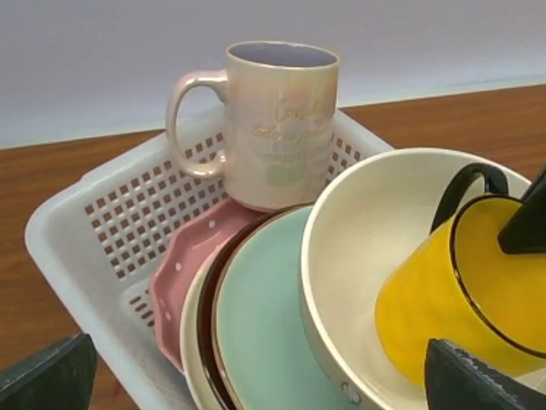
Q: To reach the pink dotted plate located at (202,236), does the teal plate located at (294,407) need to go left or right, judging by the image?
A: Left
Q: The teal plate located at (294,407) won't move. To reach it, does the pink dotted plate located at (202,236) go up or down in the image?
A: Down
